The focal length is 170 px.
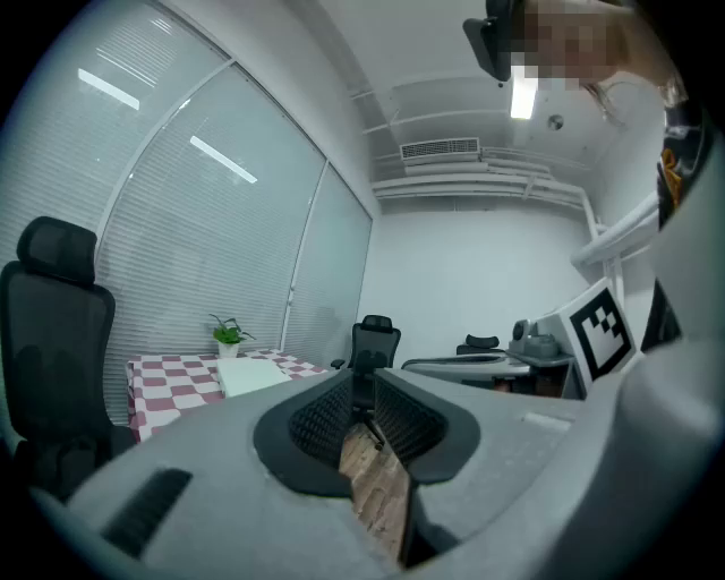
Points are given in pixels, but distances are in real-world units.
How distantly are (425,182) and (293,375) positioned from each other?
7.924ft

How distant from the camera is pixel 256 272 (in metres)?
0.954

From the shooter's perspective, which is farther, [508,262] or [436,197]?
[436,197]

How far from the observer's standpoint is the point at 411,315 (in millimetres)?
2002

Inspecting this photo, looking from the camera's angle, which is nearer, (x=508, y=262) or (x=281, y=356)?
(x=281, y=356)

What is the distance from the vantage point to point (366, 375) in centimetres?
168.1

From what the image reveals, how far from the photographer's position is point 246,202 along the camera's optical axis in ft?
2.690

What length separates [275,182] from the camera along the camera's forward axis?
3.180ft

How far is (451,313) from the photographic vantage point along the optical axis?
73.69 inches

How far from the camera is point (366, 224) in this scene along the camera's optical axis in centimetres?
222.4

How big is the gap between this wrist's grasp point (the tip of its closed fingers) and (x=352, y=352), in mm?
1799

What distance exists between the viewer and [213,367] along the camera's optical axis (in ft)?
1.872

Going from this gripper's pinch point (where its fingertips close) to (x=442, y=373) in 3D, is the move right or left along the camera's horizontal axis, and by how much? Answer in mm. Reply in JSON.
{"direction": "right", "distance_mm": 45}

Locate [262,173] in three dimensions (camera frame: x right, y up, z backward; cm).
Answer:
(-62.7, 72.1, -86.6)

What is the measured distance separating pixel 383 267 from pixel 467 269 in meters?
1.072

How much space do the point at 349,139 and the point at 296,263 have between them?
5.374ft

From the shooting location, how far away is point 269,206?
3.152 ft

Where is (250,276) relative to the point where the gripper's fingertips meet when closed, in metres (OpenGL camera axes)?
(-0.674, 0.121, -0.811)

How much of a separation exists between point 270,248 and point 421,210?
84.87 inches

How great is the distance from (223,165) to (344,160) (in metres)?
1.325

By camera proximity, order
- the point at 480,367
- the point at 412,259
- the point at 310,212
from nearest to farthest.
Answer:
the point at 480,367 < the point at 310,212 < the point at 412,259

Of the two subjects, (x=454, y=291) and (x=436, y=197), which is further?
(x=436, y=197)

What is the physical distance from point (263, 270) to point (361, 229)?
1.444 m

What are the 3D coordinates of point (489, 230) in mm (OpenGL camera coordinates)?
(1734, 783, -1931)

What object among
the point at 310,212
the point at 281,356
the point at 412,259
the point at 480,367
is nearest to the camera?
the point at 480,367

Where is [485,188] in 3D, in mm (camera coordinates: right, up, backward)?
(1510, 1221, -1643)

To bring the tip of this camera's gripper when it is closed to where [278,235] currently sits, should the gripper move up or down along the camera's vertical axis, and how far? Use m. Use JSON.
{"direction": "up", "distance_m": 0.414}
